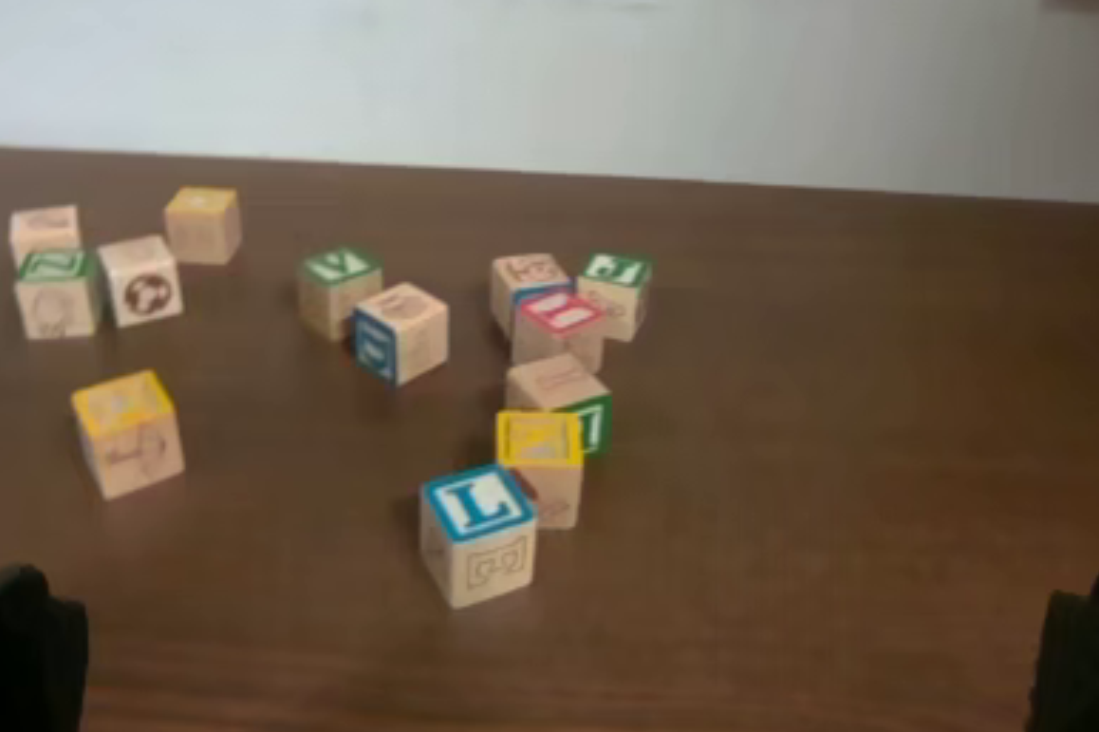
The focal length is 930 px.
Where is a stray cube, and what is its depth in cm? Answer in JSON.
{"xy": [479, 525], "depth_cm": 29.7}
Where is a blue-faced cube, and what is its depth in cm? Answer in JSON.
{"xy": [402, 317], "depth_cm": 40.0}
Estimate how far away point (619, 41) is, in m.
0.580
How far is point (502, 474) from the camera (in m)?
0.316
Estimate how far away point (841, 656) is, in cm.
29.5
